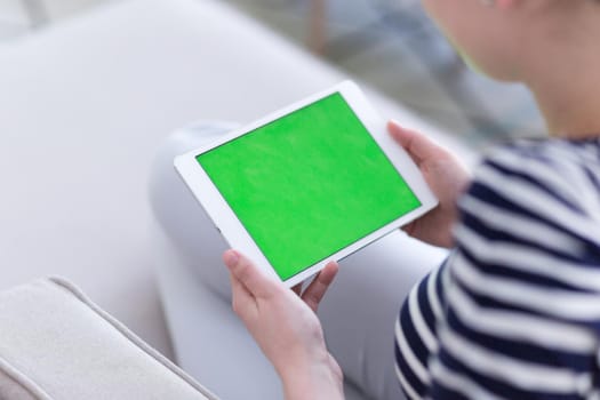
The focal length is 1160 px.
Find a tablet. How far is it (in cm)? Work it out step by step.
Location: (308, 184)
Endpoints: (196, 196), (417, 170)
Span in the image = √((417 - 196)² + (196 - 170)²) = 223 px
Actual span ≈ 18.3 cm
Distance = focal length × actual span / span in the image = 1160 × 18.3 / 223 = 95.2 cm
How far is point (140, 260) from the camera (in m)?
1.164
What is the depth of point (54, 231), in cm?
116.4
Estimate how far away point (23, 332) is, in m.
0.848
